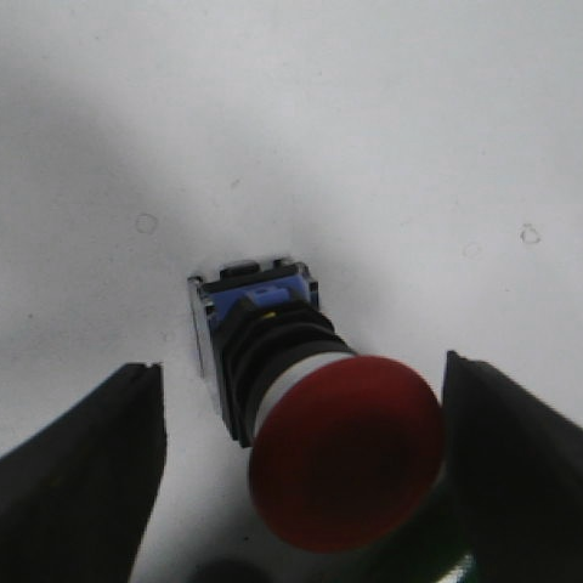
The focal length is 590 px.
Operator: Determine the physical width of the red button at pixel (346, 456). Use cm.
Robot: 3.7 cm
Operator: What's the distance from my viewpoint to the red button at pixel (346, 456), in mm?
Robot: 105 mm
